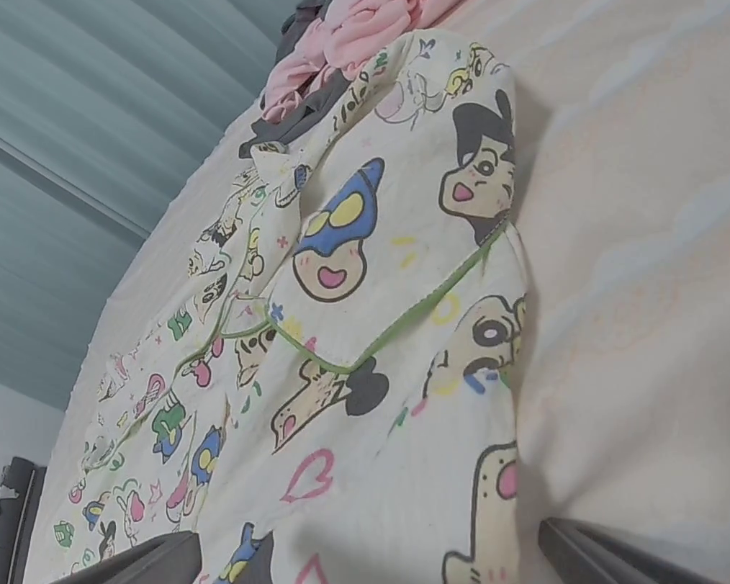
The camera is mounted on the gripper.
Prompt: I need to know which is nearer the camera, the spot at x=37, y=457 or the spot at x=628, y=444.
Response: The spot at x=628, y=444.

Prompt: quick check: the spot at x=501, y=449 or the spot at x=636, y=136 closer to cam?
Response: The spot at x=501, y=449.

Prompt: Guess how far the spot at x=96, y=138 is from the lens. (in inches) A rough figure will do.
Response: 53 inches.

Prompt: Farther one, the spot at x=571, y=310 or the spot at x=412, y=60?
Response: The spot at x=412, y=60.

